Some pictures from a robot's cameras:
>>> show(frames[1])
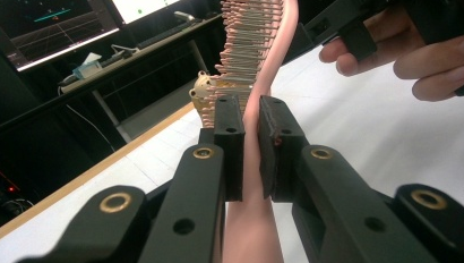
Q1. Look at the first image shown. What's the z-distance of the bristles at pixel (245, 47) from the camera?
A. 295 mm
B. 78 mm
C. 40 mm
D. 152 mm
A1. D

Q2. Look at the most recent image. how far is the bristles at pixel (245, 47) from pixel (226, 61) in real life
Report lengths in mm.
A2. 15 mm.

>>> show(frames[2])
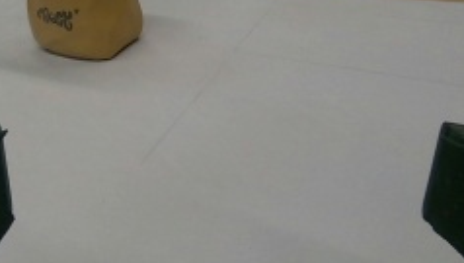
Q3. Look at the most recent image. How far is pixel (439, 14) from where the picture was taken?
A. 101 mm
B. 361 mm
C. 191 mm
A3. B

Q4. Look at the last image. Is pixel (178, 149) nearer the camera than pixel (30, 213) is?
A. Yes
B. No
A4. B

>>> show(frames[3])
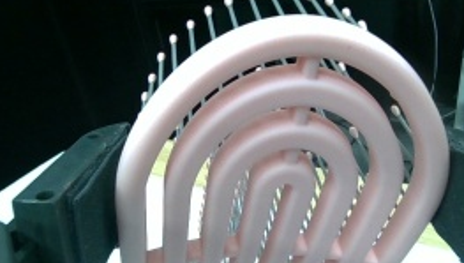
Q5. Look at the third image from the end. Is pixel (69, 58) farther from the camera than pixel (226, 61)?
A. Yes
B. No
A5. A

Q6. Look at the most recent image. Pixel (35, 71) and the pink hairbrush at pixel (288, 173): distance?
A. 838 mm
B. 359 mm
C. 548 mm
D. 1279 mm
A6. D

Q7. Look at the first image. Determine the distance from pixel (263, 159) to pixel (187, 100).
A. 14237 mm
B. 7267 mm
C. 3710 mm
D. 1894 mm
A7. D

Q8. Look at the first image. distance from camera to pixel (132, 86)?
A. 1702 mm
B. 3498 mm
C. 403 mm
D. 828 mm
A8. A

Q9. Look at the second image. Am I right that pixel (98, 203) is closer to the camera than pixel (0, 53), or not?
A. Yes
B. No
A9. A

